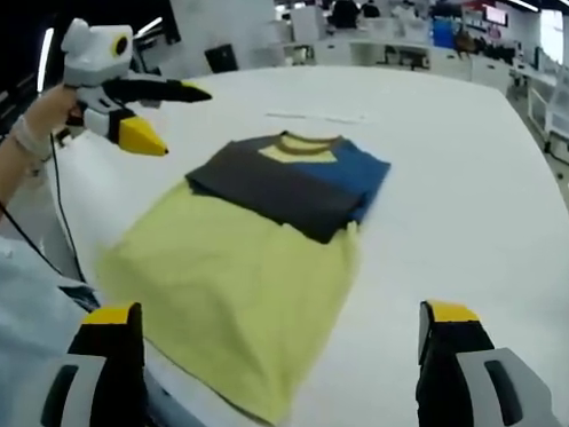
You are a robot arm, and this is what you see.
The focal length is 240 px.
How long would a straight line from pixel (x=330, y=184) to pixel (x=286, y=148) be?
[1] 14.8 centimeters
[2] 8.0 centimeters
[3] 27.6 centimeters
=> [1] 14.8 centimeters
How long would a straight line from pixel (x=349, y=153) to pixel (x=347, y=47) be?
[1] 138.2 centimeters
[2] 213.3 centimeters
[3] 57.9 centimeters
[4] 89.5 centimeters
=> [2] 213.3 centimeters
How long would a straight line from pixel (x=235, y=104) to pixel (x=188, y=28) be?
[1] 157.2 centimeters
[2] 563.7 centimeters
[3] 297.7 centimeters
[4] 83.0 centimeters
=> [3] 297.7 centimeters
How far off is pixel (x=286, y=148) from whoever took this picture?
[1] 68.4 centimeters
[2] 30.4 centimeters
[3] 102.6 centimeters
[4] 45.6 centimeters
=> [4] 45.6 centimeters
